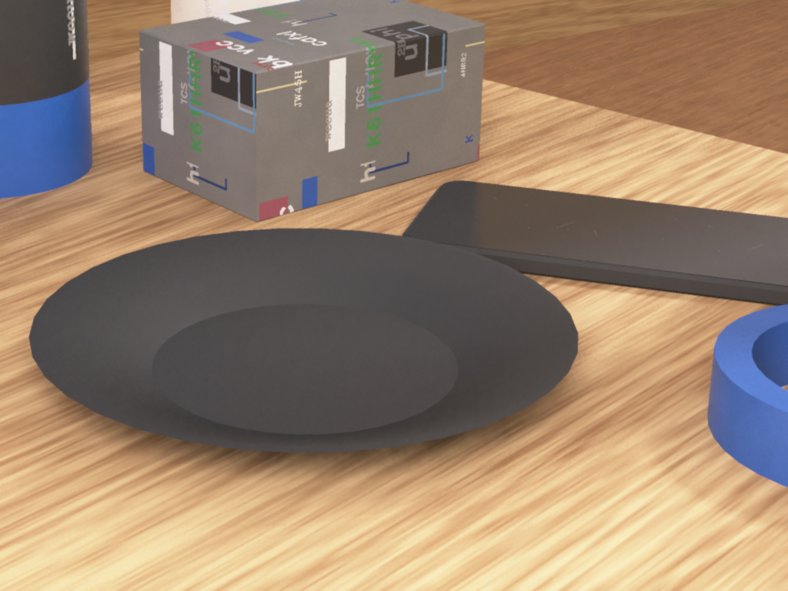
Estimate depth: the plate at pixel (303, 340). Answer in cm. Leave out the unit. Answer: 63.6
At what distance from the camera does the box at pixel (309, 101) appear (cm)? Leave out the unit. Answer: 74.9
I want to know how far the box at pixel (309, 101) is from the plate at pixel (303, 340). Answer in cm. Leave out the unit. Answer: 14.7
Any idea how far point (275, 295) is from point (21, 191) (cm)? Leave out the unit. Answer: 16.0
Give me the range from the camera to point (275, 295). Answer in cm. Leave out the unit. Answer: 66.6
